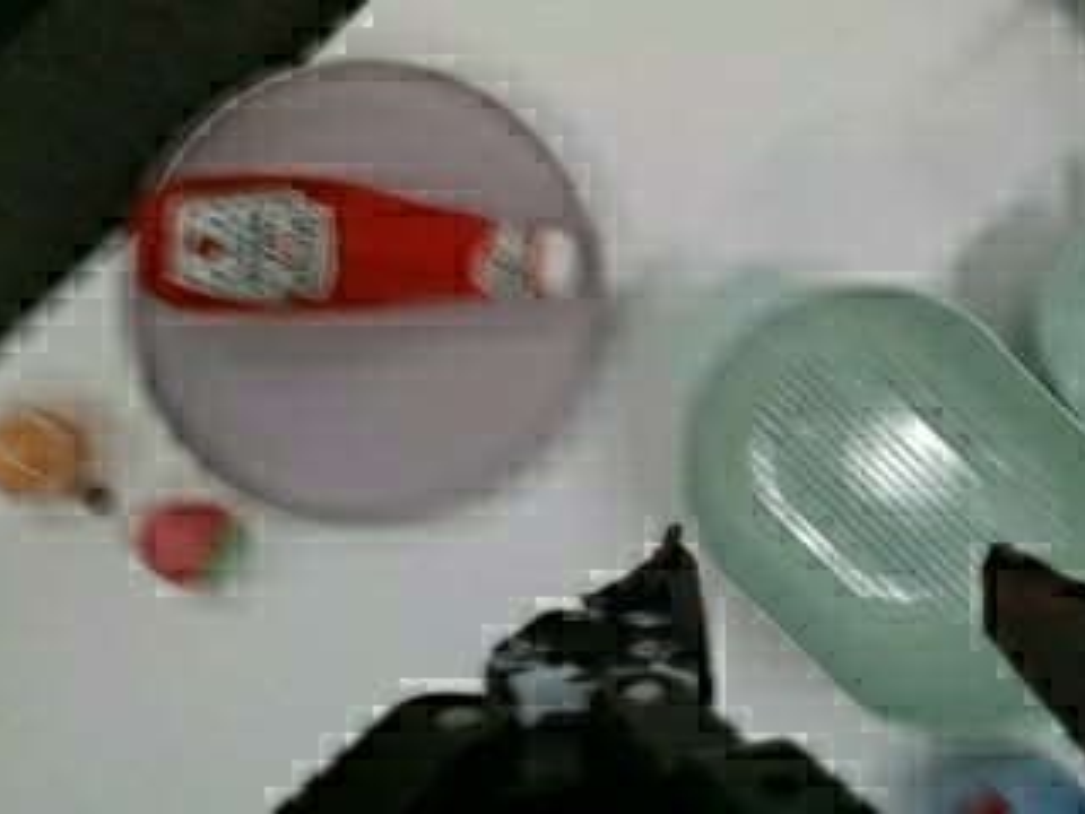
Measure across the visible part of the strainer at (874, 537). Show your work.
True size ~ 17.8 cm
Opposite edges: (783, 629), (1032, 379)
Apparent size = sqrt((1032 - 783)**2 + (629 - 379)**2) = 353 px
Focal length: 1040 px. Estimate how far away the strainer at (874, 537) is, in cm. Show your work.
Depth = focal length * true size / apparent size = 1040 * 17.8 / 353 = 52.4 cm
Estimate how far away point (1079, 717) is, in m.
0.151
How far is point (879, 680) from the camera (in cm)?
52.8
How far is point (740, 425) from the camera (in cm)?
53.3
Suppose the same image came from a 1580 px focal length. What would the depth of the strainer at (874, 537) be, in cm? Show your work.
Depth = focal length * true size / apparent size = 1580 * 17.8 / 353 = 79.7 cm
